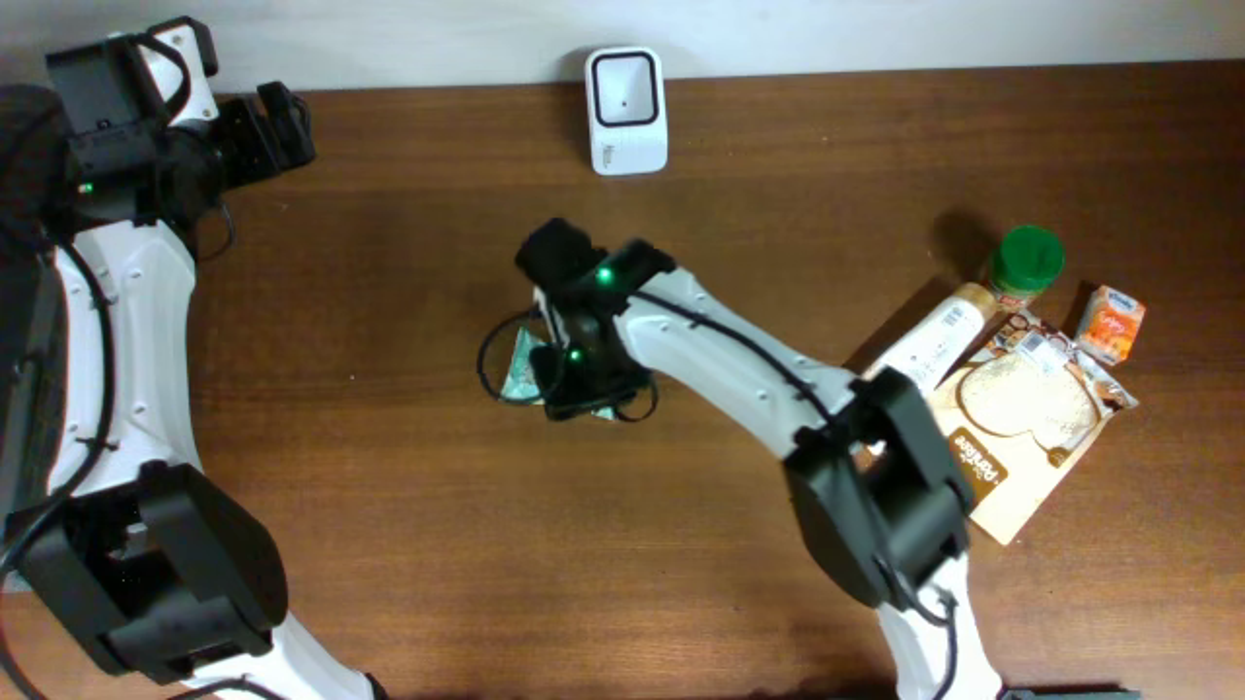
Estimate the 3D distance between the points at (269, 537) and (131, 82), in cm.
32.1
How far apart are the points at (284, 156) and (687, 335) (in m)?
0.383
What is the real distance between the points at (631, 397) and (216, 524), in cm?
43.7
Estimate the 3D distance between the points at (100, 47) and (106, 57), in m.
0.007
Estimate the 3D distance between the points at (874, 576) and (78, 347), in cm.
46.8
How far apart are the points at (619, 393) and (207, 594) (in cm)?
41.3
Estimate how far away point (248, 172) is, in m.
0.718
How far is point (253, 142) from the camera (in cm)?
70.7
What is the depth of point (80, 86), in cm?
56.8
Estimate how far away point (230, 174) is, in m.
0.694
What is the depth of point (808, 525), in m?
0.532
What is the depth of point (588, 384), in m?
0.780
